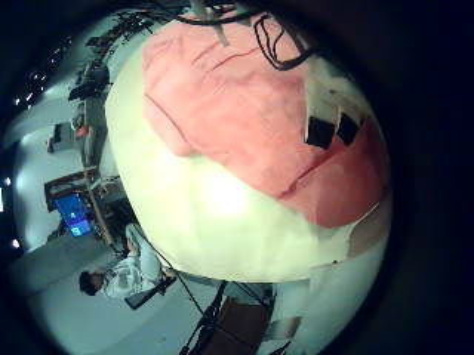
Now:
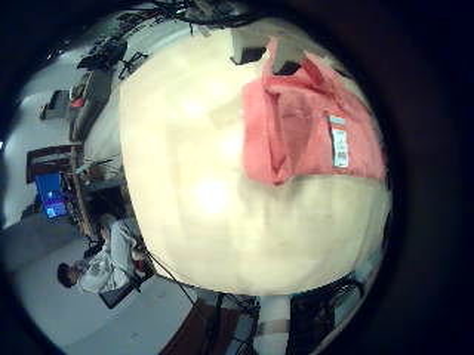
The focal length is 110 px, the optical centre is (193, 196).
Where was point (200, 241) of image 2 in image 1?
[178, 215]
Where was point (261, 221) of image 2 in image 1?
[224, 169]
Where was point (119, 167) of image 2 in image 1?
hidden
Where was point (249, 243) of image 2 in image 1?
[223, 203]
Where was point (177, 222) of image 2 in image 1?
[156, 201]
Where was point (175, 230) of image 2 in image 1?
[158, 209]
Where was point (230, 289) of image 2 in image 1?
[229, 275]
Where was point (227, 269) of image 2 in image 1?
[214, 247]
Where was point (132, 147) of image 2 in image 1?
[118, 148]
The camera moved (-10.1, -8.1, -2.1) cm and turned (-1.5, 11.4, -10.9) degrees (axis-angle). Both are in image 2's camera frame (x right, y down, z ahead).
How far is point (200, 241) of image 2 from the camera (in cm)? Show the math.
In image 1: (178, 215)
Lens distortion: small
Without the rotation = (178, 215) rotated by (1.5, -11.4, 10.9) degrees = (152, 207)
Disparity in x = 152 - 200 = -48 px
Pixels from centre = 152 - 193 = -41 px
Depth = (focal length · move right - pixels from centre · move ahead) / disparity = (110 · (-10.1) - (-41) · (-2.1)) / (-48) = (-1111 - 86.1) / (-48) = -1197.1 / (-48) = 24.9 cm
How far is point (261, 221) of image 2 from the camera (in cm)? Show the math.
In image 1: (224, 169)
Lens distortion: too large to triangulate
Depth by eye ≈ 17.8 cm
